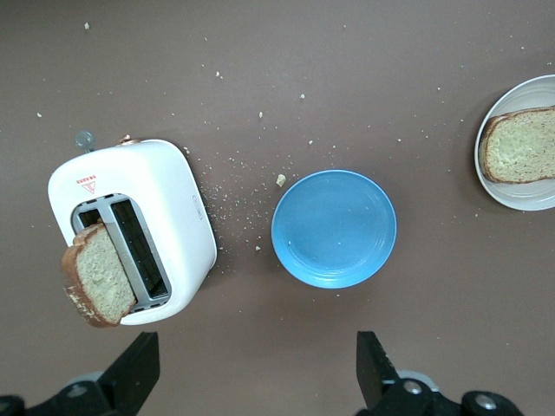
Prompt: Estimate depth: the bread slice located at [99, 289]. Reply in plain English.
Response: The bread slice located at [99, 289] appears at a camera distance of 14 in.

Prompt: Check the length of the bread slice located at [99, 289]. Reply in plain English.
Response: The length of the bread slice located at [99, 289] is about 4 in.

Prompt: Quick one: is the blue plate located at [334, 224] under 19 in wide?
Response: Yep

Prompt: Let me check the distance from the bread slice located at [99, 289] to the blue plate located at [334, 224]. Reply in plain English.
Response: From the bread slice located at [99, 289] to the blue plate located at [334, 224] it is 14 in.

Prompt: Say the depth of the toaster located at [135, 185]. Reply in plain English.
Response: The distance from the camera to the toaster located at [135, 185] comes out to 15 in.

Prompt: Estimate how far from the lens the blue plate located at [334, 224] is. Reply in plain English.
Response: The camera depth at the blue plate located at [334, 224] is 22 in.

